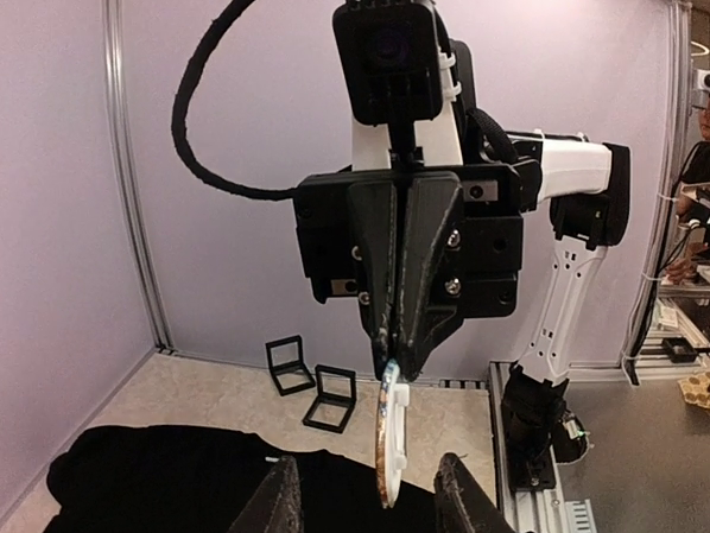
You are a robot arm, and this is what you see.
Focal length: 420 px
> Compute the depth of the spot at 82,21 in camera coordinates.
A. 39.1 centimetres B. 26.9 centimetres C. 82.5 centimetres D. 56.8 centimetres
D
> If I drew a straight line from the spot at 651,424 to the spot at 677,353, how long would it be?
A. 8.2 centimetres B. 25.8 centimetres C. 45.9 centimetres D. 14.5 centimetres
B
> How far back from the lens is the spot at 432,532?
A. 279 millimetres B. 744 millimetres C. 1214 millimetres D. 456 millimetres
D
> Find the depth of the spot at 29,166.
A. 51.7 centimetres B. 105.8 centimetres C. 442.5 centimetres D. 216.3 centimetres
A
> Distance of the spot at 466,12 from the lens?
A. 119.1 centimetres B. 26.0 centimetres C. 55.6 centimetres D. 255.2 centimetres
C
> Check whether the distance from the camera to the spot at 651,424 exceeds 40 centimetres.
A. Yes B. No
A
